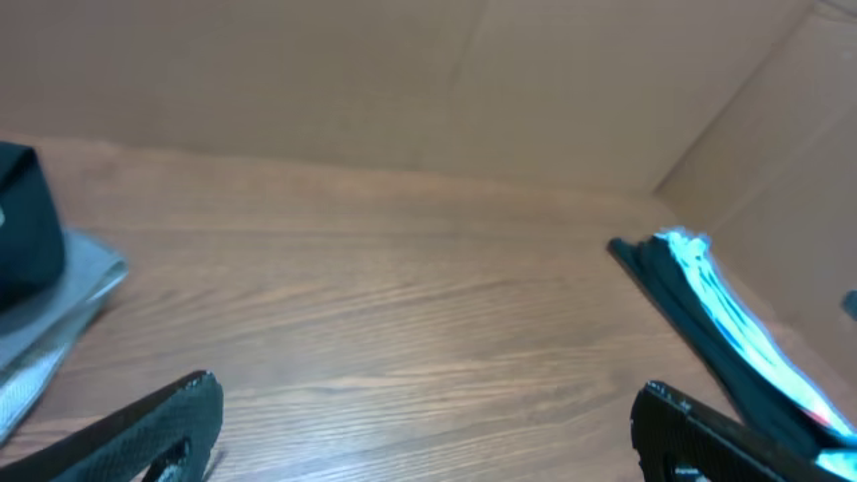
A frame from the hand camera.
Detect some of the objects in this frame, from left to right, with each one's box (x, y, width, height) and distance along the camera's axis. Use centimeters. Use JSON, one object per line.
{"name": "gray cloth", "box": [0, 230, 127, 216], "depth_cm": 30.4}
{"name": "dark folded cloth", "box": [0, 142, 66, 169], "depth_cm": 31.3}
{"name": "dark folded cloth", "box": [608, 230, 249, 249], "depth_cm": 63.3}
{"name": "light blue cloth", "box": [656, 226, 201, 256], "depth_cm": 73.0}

